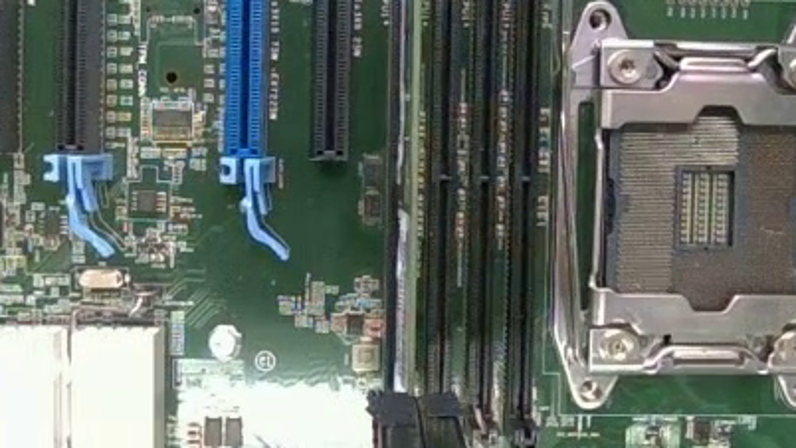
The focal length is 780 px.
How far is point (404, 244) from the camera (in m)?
0.177
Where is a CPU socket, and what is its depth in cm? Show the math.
Position in the image: (709, 246)
Endpoints: (712, 44), (712, 373)
Apparent size = 373 − 44 = 329 px
True size ≈ 8.3 cm
Depth = focal length × true size ÷ apparent size = 780 × 8.3 ÷ 329 = 19.7 cm
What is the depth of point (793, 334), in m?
0.196
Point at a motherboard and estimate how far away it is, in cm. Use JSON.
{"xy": [270, 56], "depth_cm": 19.5}
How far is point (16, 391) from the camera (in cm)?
18.4
